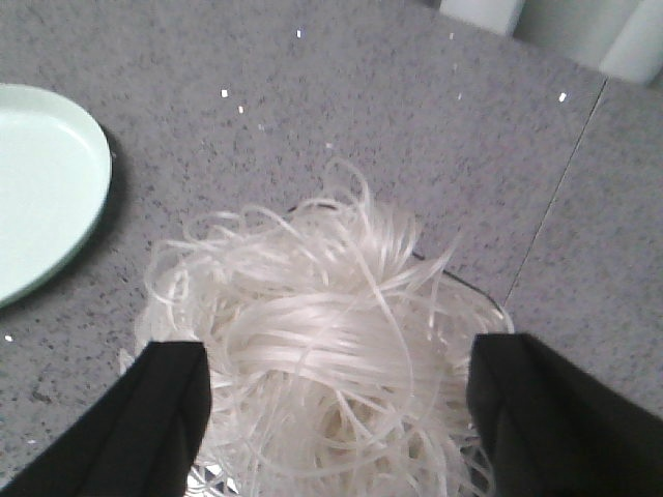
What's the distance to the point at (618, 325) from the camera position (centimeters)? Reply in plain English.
Measured from the camera, the point at (618, 325) is 31.5cm away.
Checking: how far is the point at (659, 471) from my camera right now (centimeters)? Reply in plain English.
The range from the camera to the point at (659, 471) is 6.2cm.
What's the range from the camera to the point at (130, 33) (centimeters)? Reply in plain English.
From the viewpoint of this photo, the point at (130, 33) is 41.6cm away.
